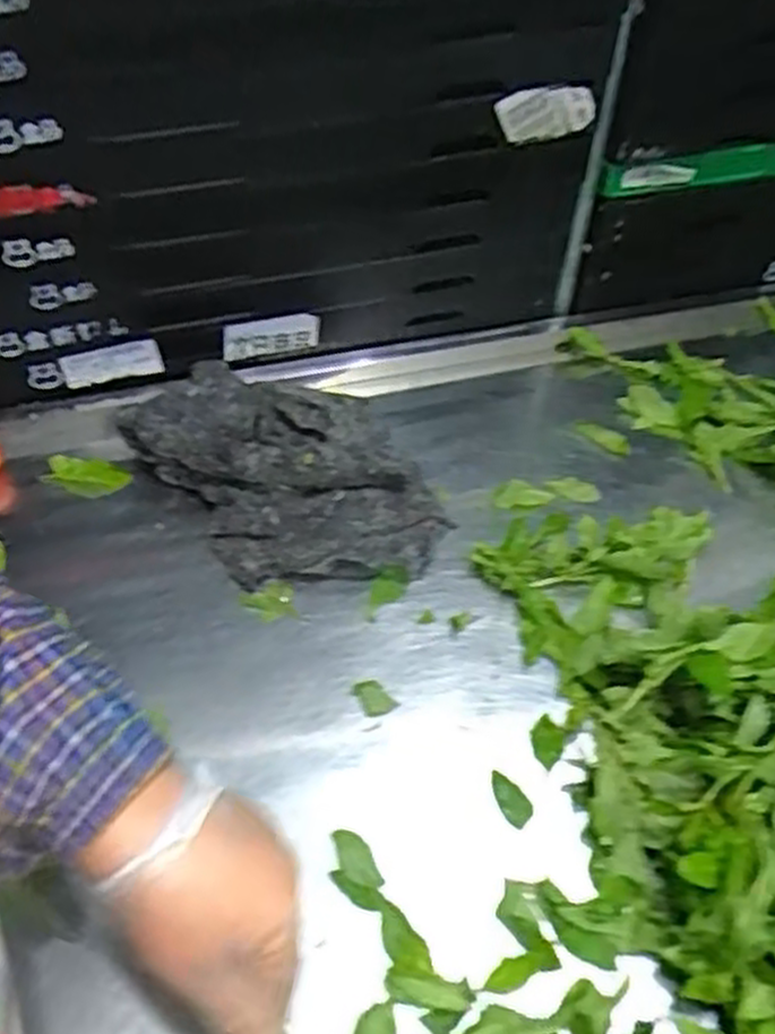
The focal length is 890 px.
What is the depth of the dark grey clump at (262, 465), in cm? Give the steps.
Opposite edges: (197, 365), (370, 579)
Actual size ≈ 20.0 cm
Size in the image = √((370 - 197)² + (579 - 365)²) = 275 px
Distance = focal length · actual size / size in the image = 890 · 20.0 / 275 = 64.7 cm
